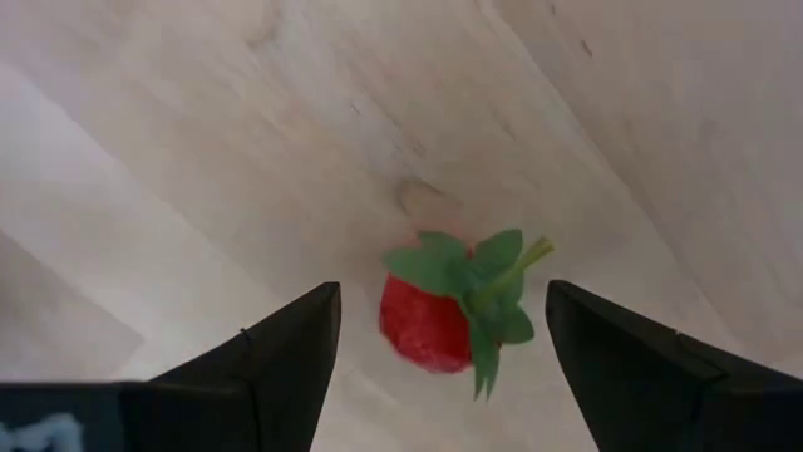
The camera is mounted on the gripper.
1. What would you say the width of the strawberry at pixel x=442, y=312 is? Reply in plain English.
Edge to edge, the strawberry at pixel x=442, y=312 spans 2.2 cm.
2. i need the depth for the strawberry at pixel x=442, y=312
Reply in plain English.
The strawberry at pixel x=442, y=312 has a depth from the camera of 9.0 cm.
